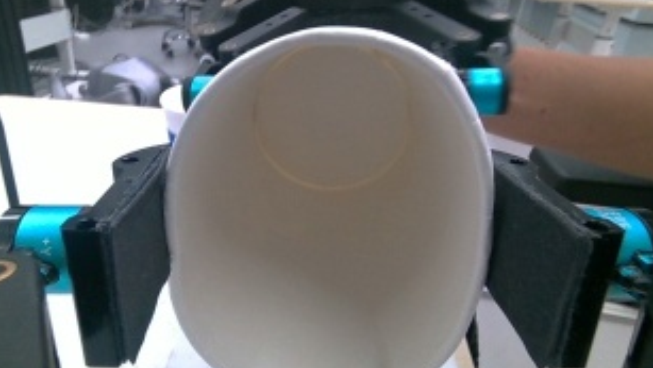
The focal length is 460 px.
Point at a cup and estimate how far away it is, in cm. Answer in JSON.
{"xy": [330, 166], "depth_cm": 15.0}
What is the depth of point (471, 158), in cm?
8.8
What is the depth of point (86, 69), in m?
2.724
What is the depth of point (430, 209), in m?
0.106
